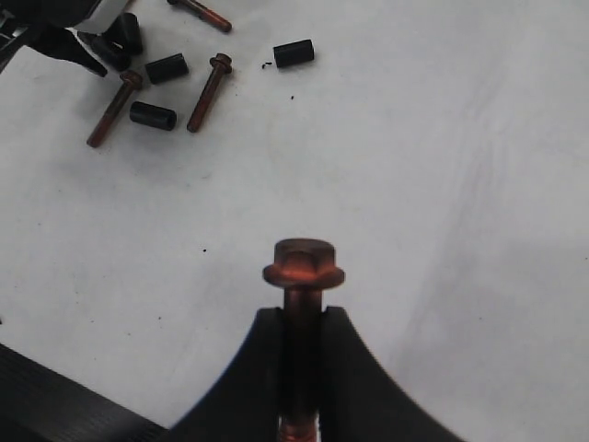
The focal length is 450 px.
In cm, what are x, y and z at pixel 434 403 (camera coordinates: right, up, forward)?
(9.2, -13.8, 30.8)

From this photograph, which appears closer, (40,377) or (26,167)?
(40,377)

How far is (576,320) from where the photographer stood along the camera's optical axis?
322 mm

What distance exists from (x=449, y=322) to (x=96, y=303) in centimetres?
26.4

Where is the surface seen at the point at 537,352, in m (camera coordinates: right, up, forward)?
(0.166, -0.105, 0.316)

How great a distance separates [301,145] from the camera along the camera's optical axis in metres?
0.379

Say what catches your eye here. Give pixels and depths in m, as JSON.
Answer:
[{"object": "held bolt", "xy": [304, 266], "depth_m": 0.099}]

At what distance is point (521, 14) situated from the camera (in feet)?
1.355

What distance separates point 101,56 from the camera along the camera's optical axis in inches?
15.84

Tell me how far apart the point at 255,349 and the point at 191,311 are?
0.267 m

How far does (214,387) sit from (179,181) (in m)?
0.315

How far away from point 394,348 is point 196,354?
5.62 inches

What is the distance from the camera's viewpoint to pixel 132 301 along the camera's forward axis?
34.2 cm

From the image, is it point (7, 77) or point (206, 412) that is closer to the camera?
point (206, 412)

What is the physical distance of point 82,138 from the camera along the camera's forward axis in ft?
1.283

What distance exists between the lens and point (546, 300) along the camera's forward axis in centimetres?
32.8

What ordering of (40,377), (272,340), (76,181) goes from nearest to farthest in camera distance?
(272,340)
(40,377)
(76,181)

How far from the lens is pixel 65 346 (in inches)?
13.11
